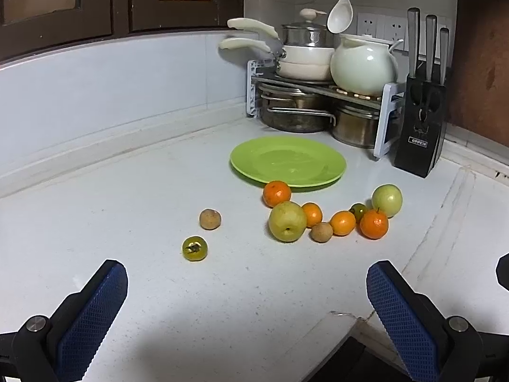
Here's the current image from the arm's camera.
(1) Which direction, as seen by the camera, would carry the small green fruit at (195,248) toward the yellow pear rather than away from it: right or left?
Solution: right
(2) A helper must lay a rope straight from the camera to one object. Which requires the shortest rope, the yellow pear or the knife block at (420,138)?
Solution: the yellow pear
(3) From the camera's view, which side of the green apple faces away from the small brown fruit at (210,219), right or left, so a sideways reach there won't hit the small brown fruit at (210,219)?
Solution: right
(4) To shift a zoomed-in viewing window from the green apple over to the yellow pear, would the window move right or left?
Solution: left
(5) Suppose the frame were flipped horizontally; would the small green fruit at (195,248) then be leftward of the knife block at (420,138)?
Solution: no
